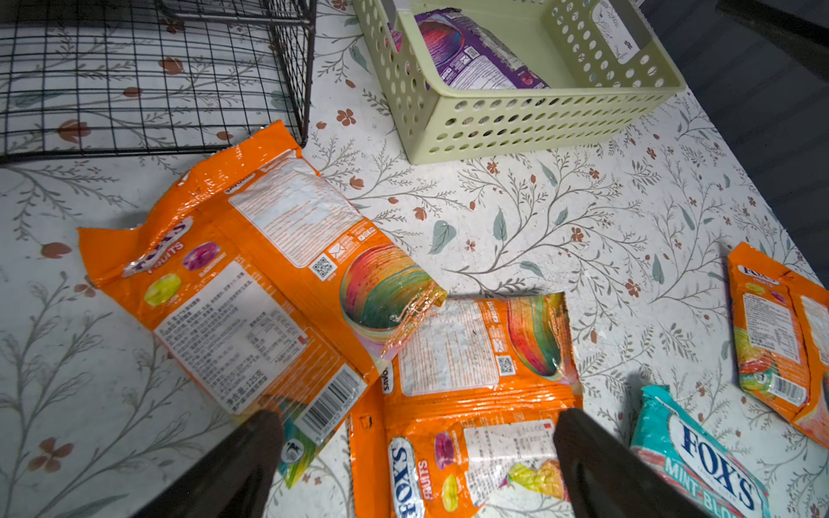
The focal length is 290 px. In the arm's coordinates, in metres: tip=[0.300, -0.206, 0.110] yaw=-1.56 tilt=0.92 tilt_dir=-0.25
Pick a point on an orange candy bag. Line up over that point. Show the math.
Orange candy bag: at (277, 294)
Going straight down, the gripper lands at: (367, 408)
Gap right in the image: about -0.056 m
Gap up in the image: about 0.056 m
Image right, in the arm's axes = (cos(yaw), sin(yaw)) = (cos(-1.56), sin(-1.56)) = (0.011, -1.000)
Image up, in the arm's axes = (-sin(yaw), cos(yaw)) = (1.000, 0.011)
Move = gap right * image right + gap up * image up = -0.056 * (0.011, -1.000) + 0.056 * (1.000, 0.011) = (0.055, 0.057) m
Goal = tip + move = (0.300, -0.206) + (0.055, 0.057) = (0.355, -0.149) m
Distance to move = sqrt(0.055^2 + 0.057^2) = 0.079 m
Lined up before moving (within 0.02 m)? 0.079 >= 0.02, so no
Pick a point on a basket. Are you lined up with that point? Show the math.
Basket: at (453, 124)
Going straight down, the gripper lands at: (367, 408)
Gap right in the image: about 0.045 m
Gap up in the image: about 0.177 m
Image right, in the arm's axes = (cos(yaw), sin(yaw)) = (cos(-1.56), sin(-1.56)) = (0.011, -1.000)
Image up, in the arm's axes = (-sin(yaw), cos(yaw)) = (1.000, 0.011)
Move = gap right * image right + gap up * image up = 0.045 * (0.011, -1.000) + 0.177 * (1.000, 0.011) = (0.177, -0.043) m
Goal = tip + move = (0.300, -0.206) + (0.177, -0.043) = (0.477, -0.249) m
Distance to move = sqrt(0.177^2 + (-0.043)^2) = 0.182 m
Lined up (within 0.02 m)? 0.182 >= 0.02, so no
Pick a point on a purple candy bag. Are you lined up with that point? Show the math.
Purple candy bag: at (476, 63)
Going straight down, the gripper lands at: (367, 408)
Gap right in the image: about 0.079 m
Gap up in the image: about 0.267 m
Image right, in the arm's axes = (cos(yaw), sin(yaw)) = (cos(-1.56), sin(-1.56)) = (0.011, -1.000)
Image up, in the arm's axes = (-sin(yaw), cos(yaw)) = (1.000, 0.011)
Move = gap right * image right + gap up * image up = 0.079 * (0.011, -1.000) + 0.267 * (1.000, 0.011) = (0.268, -0.076) m
Goal = tip + move = (0.300, -0.206) + (0.268, -0.076) = (0.568, -0.282) m
Distance to move = sqrt(0.268^2 + (-0.076)^2) = 0.279 m
Lined up (within 0.02 m)? 0.279 >= 0.02, so no
